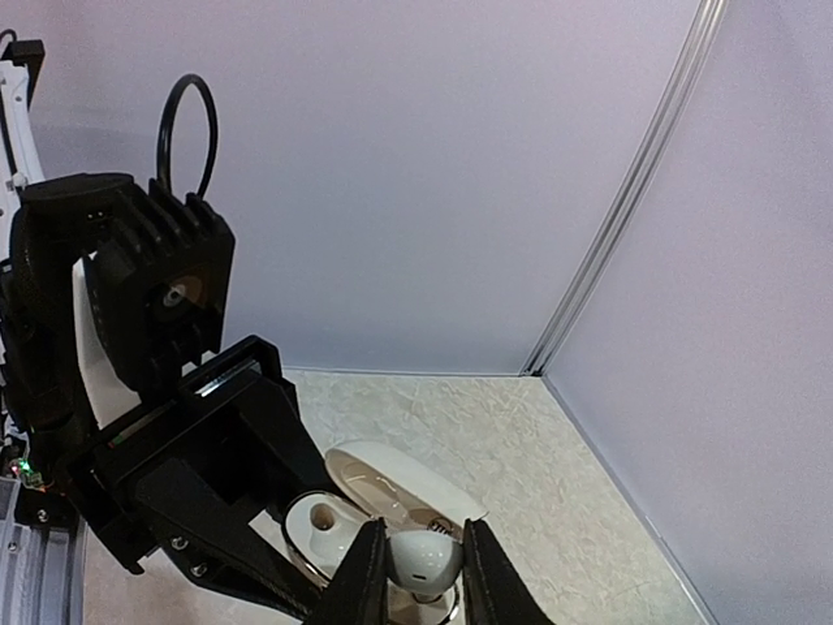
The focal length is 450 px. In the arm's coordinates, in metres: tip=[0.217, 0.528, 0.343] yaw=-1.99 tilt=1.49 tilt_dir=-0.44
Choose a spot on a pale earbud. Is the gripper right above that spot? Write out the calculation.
Pale earbud: at (423, 556)
Where the gripper would land: (423, 539)
Gap right in the image ≈ -0.003 m
Gap up in the image ≈ -0.011 m
Image right, in the arm's axes = (cos(yaw), sin(yaw)) = (cos(-1.99), sin(-1.99)) = (-0.407, -0.913)
Image up, in the arm's axes = (-sin(yaw), cos(yaw)) = (0.913, -0.407)
Move = gap right × image right + gap up × image up = -0.003 × (-0.407, -0.913) + (-0.011) × (0.913, -0.407) = (-0.009, 0.007) m
Target = tip + move = (0.217, 0.528) + (-0.009, 0.007) = (0.208, 0.535) m
Distance to move = √((-0.009)² + 0.007²) = 0.011 m
Lined up (within 0.02 m)? 0.011 < 0.02, so yes
